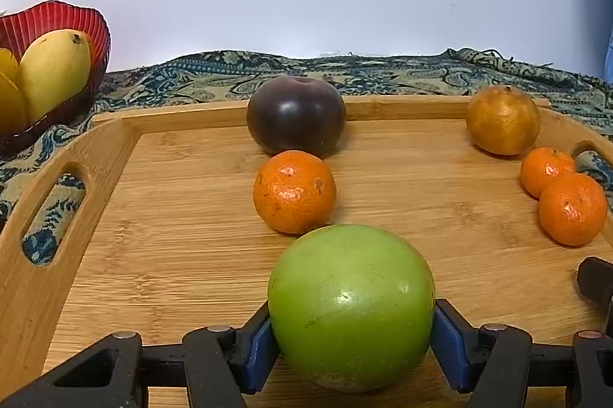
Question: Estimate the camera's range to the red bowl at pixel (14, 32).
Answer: 14.9in

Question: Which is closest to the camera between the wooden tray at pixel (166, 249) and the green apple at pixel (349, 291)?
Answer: The green apple

